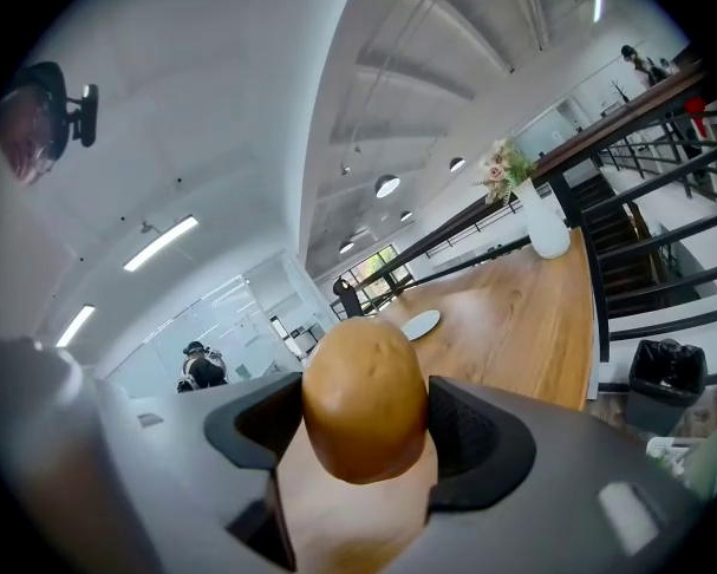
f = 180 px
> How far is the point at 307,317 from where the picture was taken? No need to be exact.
about 20 feet
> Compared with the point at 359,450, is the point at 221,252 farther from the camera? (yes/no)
yes
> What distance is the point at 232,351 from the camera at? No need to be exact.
about 9 feet
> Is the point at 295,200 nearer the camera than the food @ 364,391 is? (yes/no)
no
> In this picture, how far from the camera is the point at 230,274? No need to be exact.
about 10 feet
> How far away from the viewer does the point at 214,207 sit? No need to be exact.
about 8 feet
